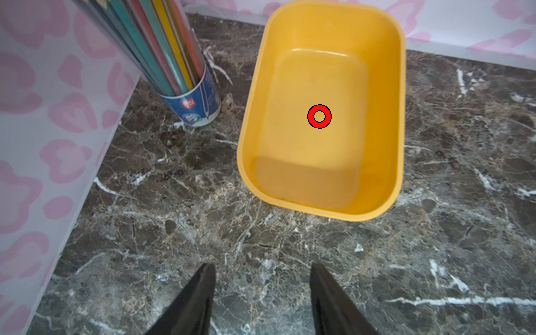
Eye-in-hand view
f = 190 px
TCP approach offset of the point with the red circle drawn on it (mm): 209
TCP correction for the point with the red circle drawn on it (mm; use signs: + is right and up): [82, 27]
